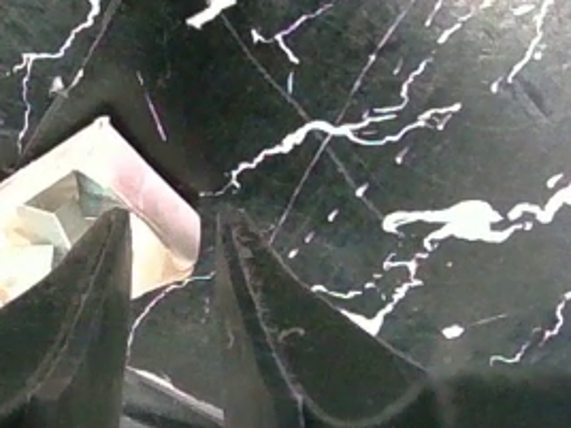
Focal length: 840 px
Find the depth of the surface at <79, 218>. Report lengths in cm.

15.3cm, roughly.

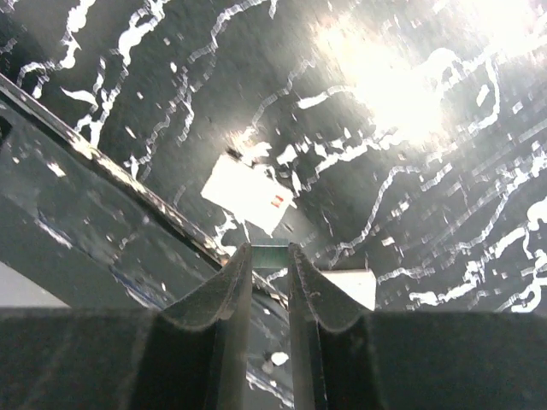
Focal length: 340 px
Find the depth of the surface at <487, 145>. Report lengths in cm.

22.1cm, roughly.

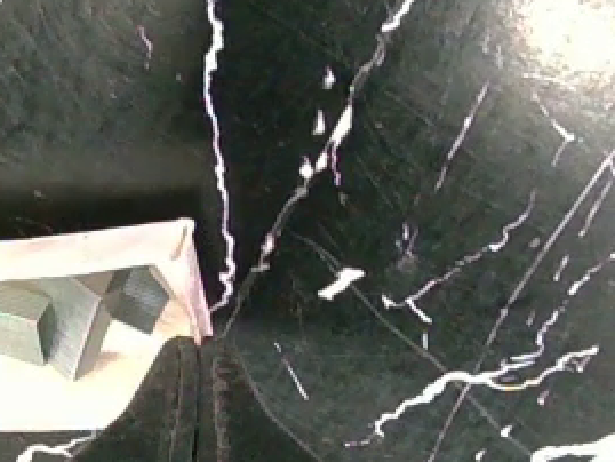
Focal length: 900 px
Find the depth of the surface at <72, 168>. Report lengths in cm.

14.5cm, roughly.

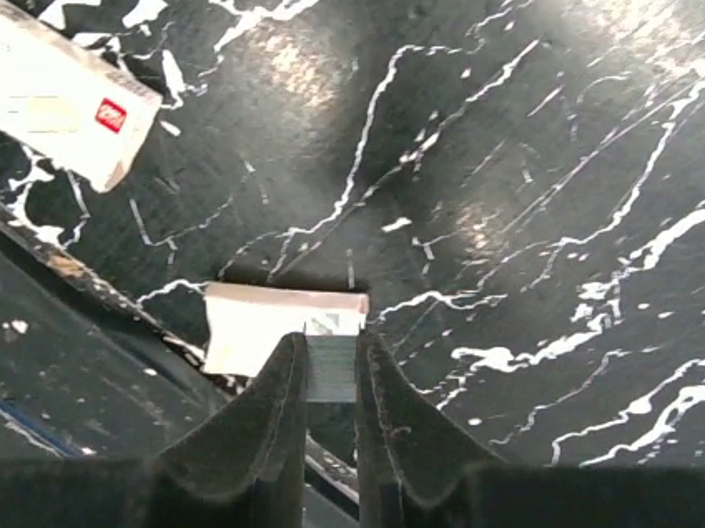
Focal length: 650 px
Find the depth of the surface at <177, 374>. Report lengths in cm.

25.5cm, roughly.

